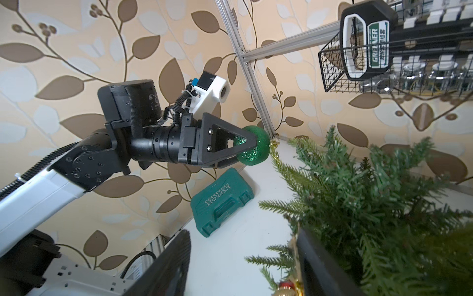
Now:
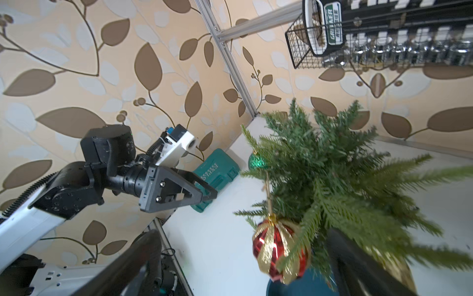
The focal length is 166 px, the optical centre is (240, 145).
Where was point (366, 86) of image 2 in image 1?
[408, 116]
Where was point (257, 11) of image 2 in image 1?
[285, 33]
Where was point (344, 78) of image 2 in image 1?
[379, 106]
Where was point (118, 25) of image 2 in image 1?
[148, 41]
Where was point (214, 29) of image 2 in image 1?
[240, 49]
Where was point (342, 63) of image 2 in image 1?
[386, 89]
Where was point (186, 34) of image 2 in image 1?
[212, 53]
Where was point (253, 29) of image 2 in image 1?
[280, 50]
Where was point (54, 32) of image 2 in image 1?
[90, 44]
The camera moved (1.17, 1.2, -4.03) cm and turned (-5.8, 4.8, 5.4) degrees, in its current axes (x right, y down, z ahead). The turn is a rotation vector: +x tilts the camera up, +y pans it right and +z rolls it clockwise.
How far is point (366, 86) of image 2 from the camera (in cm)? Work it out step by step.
Same point in image 1: (408, 116)
Lens distortion: small
With the camera's turn undone = (408, 116) rotated by (5.8, -4.8, -5.4) degrees = (382, 87)
Parallax in x = 382 − 366 = 16 px
Pixels from centre = 382 − 240 = 142 px
Depth = (focal length × move right − pixels from centre × move ahead) / parallax = (166 × 1.17 − 142 × (-4.03)) / 16 = (194.22 − (-572.26)) / 16 = 766.48 / 16 = 47.9 cm
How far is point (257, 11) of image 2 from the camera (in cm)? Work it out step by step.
Same point in image 1: (285, 33)
Lens distortion: small, but non-square pixels can throw off triangulation
Estimated depth ≈ 57.0 cm
